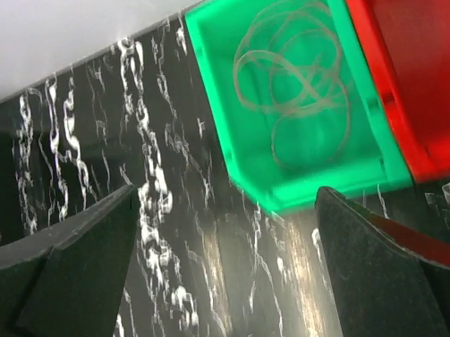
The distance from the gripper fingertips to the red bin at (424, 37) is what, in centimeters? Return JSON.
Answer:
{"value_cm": 22}
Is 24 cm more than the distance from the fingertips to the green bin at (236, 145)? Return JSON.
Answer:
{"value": true}
